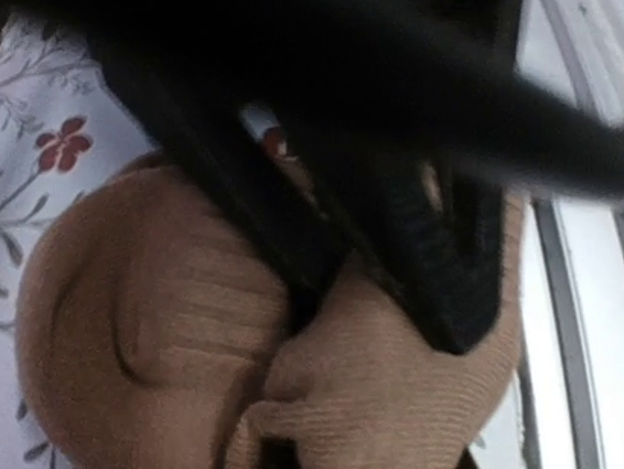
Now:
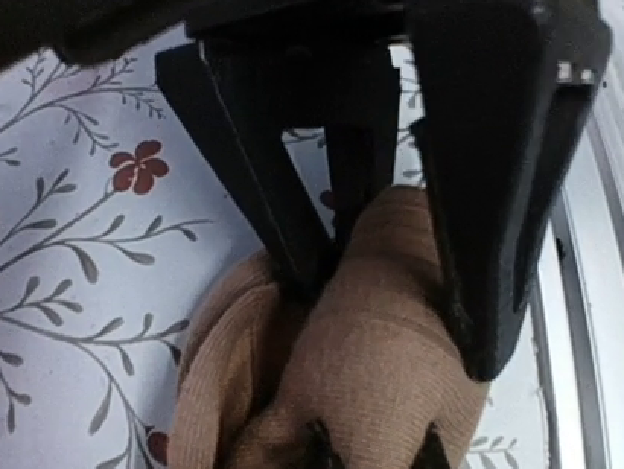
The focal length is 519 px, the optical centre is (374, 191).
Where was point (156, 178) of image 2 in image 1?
[79, 154]
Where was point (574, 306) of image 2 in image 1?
[551, 255]
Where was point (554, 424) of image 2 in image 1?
[529, 392]
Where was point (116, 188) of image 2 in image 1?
[41, 168]
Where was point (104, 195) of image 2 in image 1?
[30, 177]
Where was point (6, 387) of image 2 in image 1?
out of view
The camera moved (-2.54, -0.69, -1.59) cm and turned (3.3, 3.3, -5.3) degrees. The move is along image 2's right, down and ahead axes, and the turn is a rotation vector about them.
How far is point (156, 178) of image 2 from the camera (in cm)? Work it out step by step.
In image 1: (79, 154)
Lens distortion: too large to triangulate
Depth by eye ≈ 13.8 cm
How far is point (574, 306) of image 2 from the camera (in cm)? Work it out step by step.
In image 1: (551, 255)
Lens distortion: too large to triangulate
Depth by eye ≈ 15.8 cm
